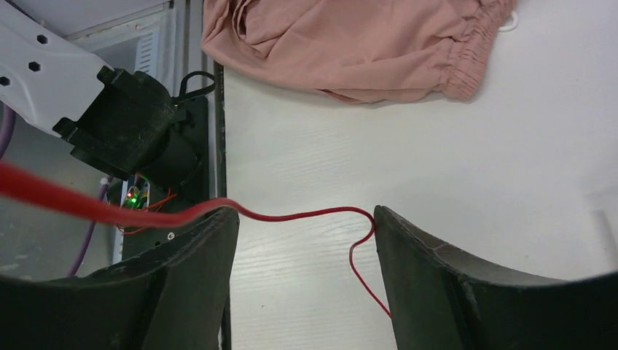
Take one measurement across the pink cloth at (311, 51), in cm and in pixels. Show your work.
Actual size ≈ 33.3 cm
Edge pixels: (204, 51), (489, 51)
Size in pixels = 489 − 204 = 285 px
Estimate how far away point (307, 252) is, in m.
0.307
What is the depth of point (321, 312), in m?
0.283
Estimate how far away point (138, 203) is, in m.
0.365
